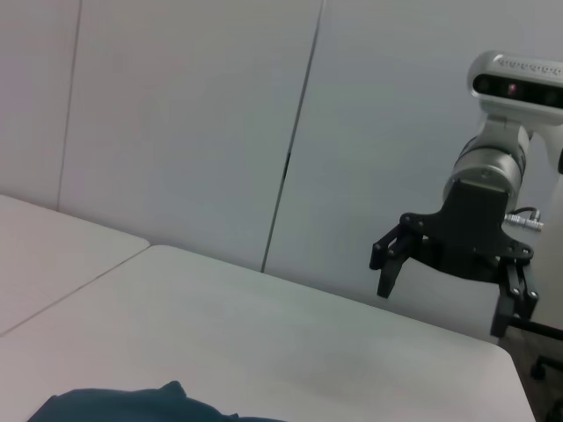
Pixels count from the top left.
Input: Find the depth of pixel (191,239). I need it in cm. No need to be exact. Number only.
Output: 92
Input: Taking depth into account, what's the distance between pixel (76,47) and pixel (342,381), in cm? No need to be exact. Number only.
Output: 67
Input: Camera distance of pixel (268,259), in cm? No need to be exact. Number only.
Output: 90
